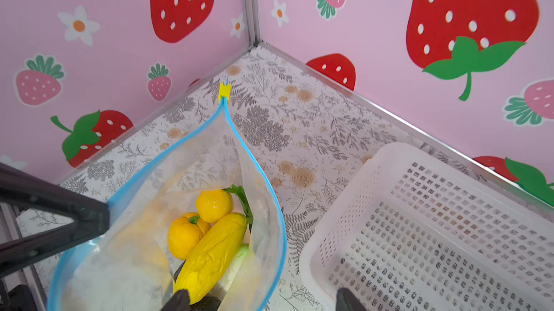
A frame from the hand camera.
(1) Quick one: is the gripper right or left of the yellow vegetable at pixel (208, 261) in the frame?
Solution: right
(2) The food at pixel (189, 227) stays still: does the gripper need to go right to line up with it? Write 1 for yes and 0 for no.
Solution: 0
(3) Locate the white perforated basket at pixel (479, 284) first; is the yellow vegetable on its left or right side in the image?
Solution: left
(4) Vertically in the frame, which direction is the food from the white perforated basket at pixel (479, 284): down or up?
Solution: up
